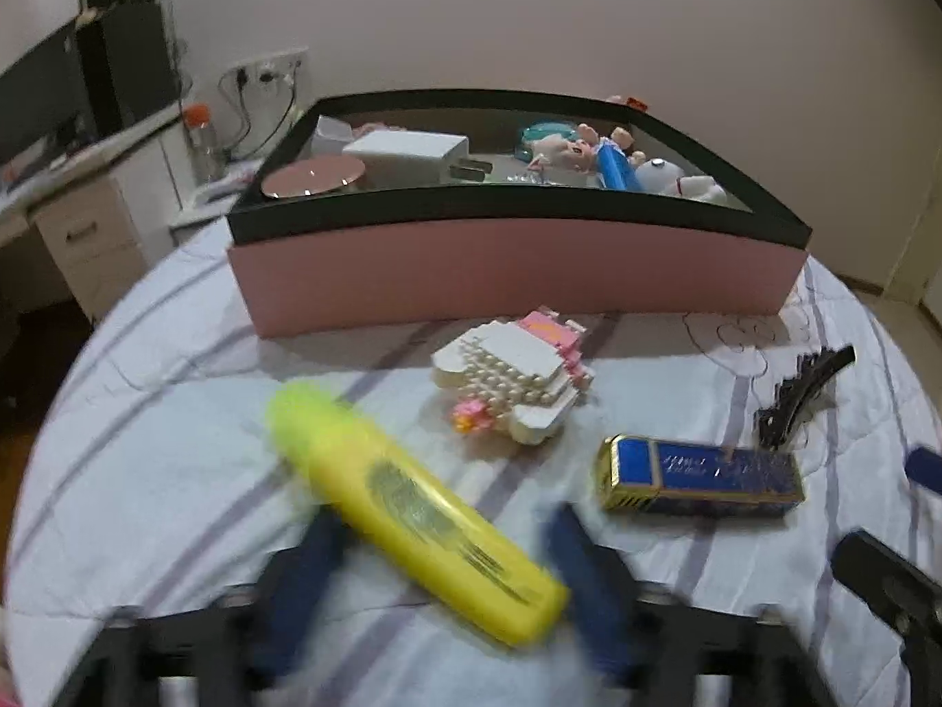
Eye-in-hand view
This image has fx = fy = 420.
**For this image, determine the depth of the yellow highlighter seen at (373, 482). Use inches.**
Around 4.2 inches.

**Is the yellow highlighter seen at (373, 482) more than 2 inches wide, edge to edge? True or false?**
False.

